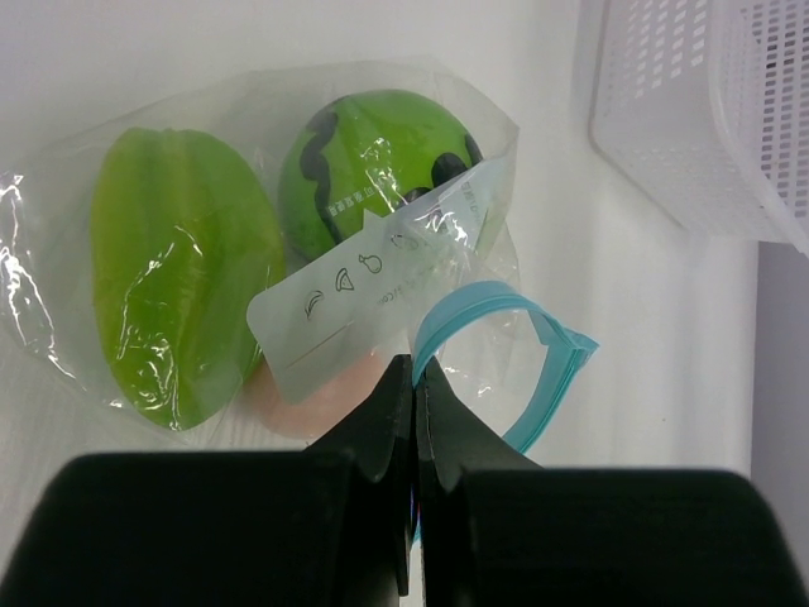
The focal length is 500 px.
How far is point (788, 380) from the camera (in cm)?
60.7
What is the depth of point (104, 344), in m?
0.14
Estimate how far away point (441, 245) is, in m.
0.17
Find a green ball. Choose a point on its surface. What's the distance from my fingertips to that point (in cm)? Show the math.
Where the fingertips would meet: pixel (414, 368), depth: about 14.9 cm
Green ball: pixel (374, 151), depth: about 16.9 cm
Forward = object depth - fingertip depth = 16.9 - 14.9 = 2.0 cm
Right of the fingertips: about -1.3 cm
Down from the fingertips: about -7.1 cm
Distance = sqrt(forward^2 + right^2 + down^2) = sqrt(2.0^2 + (-1.3)^2 + (-7.1)^2) = 7.5 cm
